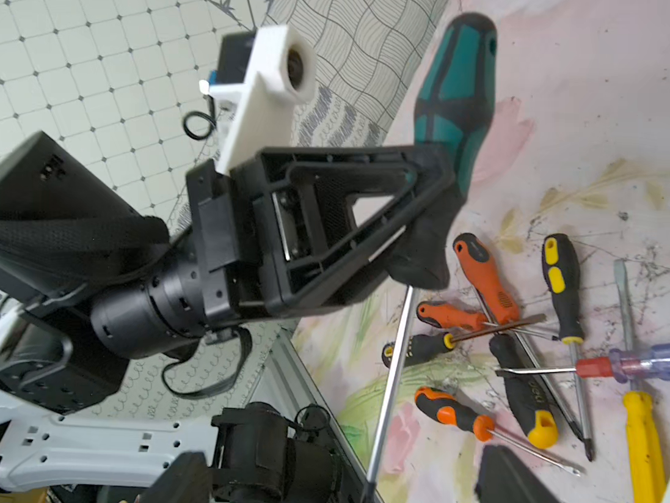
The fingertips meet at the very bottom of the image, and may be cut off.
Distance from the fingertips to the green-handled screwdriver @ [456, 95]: 13.4 centimetres.
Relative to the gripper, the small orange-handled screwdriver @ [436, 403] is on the right.
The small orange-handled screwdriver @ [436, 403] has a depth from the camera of 37.7 centimetres.
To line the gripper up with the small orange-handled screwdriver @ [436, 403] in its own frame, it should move 8.8 centimetres right and 20.9 centimetres down.
